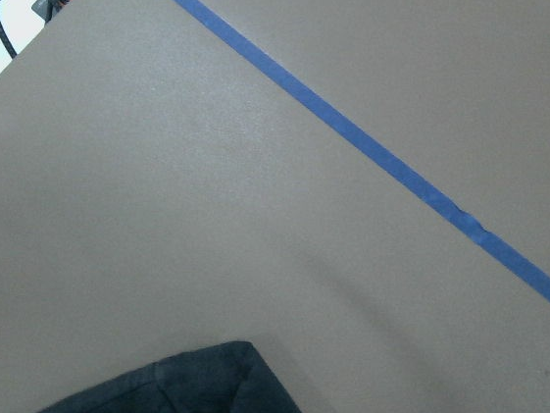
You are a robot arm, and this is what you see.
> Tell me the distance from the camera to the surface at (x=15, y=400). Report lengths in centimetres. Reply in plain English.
The distance from the camera to the surface at (x=15, y=400) comes out to 24.4cm.
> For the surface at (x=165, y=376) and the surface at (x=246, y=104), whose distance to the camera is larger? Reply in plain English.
Depth comparison of the surface at (x=165, y=376) and the surface at (x=246, y=104): the farther is the surface at (x=246, y=104).
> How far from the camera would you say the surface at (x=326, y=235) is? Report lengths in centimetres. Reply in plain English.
The surface at (x=326, y=235) appears at a camera distance of 25.1cm.
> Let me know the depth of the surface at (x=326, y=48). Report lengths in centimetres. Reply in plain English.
The surface at (x=326, y=48) is at a depth of 27.5cm.
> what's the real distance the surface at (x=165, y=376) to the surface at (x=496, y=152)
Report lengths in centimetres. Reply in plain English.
In the real scene, the surface at (x=165, y=376) and the surface at (x=496, y=152) are separated by 21.5cm, point to point.
